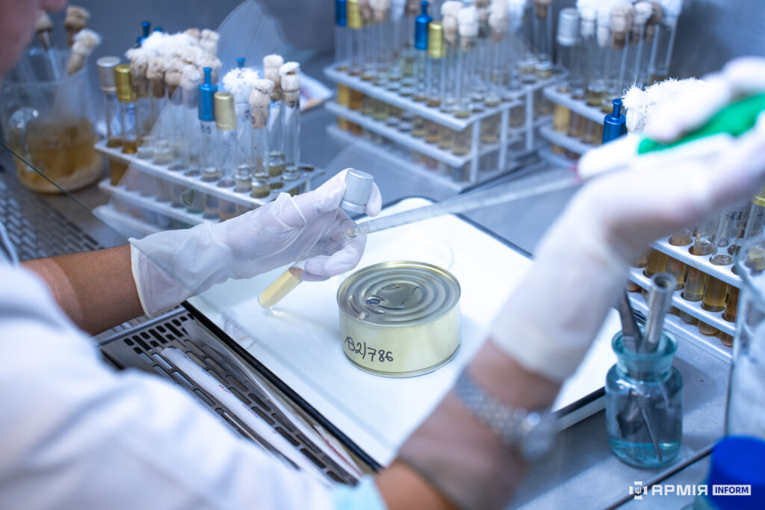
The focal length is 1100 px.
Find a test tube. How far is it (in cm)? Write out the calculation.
Location: (296, 273)
Edges: (265, 307), (370, 175)
Size in the image = √((370 − 265)² + (307 − 175)²) = 169 px
True size ≈ 14.7 cm
Distance = focal length × true size ÷ size in the image = 1100 × 14.7 ÷ 169 = 95.7 cm
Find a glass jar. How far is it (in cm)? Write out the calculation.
Location: (644, 405)
Edges: (644, 467), (663, 333)
Size in the image = √((663 − 644)² + (467 − 333)²) = 135 px
True size ≈ 10.3 cm
Distance = focal length × true size ÷ size in the image = 1100 × 10.3 ÷ 135 = 83.9 cm
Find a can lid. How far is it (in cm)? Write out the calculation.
Location: (399, 293)
Edges: (338, 296), (459, 290)
Size in the image = √((459 − 338)² + (296 − 290)²) = 121 px
True size ≈ 10.1 cm
Distance = focal length × true size ÷ size in the image = 1100 × 10.1 ÷ 121 = 91.8 cm
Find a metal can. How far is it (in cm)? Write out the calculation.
Location: (400, 318)
Edges: (341, 321), (458, 313)
Size in the image = √((458 − 341)² + (321 − 313)²) = 117 px
True size ≈ 9.5 cm
Distance = focal length × true size ÷ size in the image = 1100 × 9.5 ÷ 117 = 89.3 cm
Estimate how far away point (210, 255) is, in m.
0.978
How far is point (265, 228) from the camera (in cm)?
97.7
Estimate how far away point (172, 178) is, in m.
1.087
